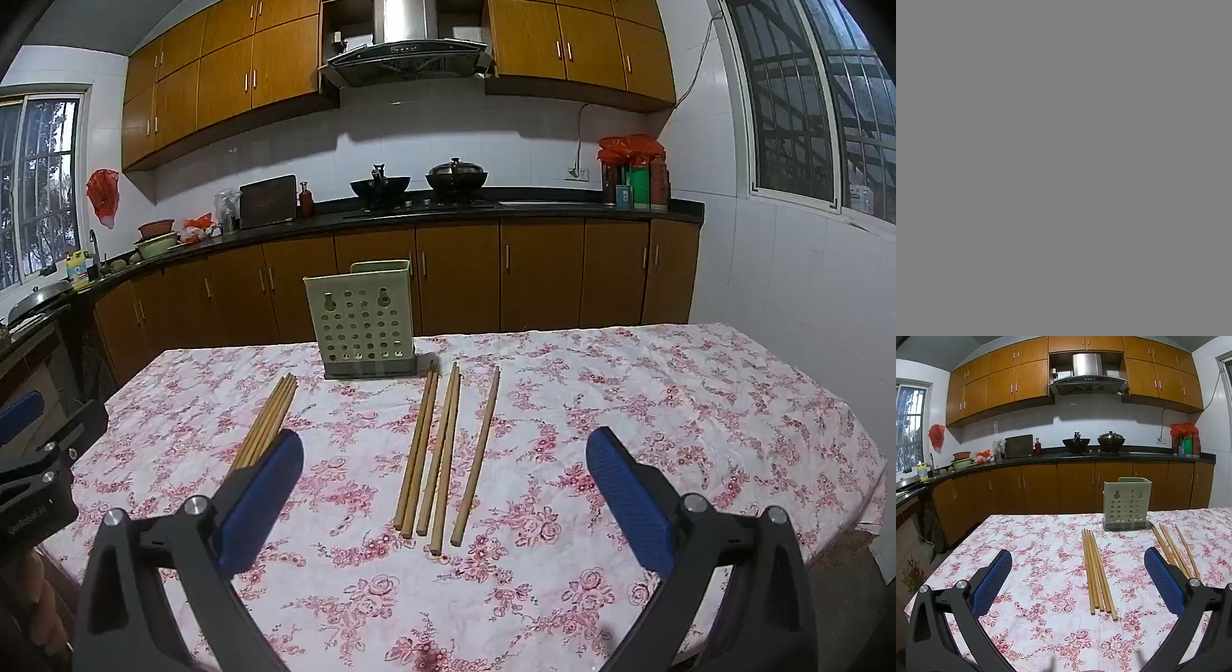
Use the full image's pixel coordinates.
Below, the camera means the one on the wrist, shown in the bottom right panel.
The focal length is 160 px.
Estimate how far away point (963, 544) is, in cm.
38.3
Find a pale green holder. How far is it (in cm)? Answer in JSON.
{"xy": [1126, 504], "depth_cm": 42.9}
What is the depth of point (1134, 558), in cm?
33.3
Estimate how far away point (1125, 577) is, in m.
0.282
